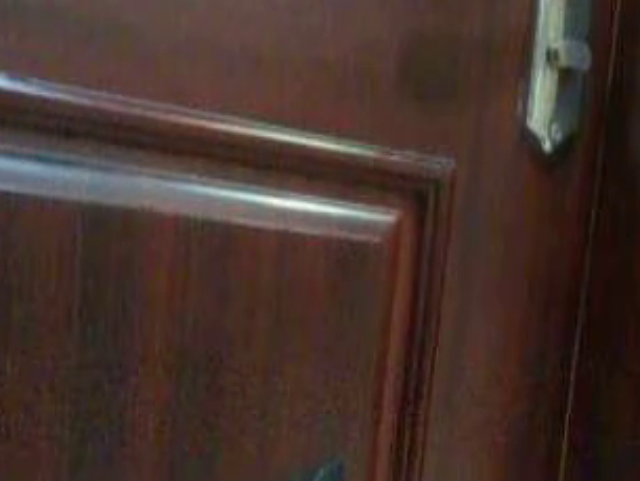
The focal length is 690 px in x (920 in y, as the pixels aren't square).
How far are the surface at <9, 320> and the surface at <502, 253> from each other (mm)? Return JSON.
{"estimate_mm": 309}
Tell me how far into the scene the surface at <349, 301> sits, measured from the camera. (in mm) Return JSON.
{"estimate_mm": 467}
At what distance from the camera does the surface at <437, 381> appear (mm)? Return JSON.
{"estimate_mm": 481}
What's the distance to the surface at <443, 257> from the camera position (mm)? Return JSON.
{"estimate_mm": 474}
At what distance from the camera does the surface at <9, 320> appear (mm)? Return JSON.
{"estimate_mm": 434}
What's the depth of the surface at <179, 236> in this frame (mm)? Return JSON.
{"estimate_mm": 445}
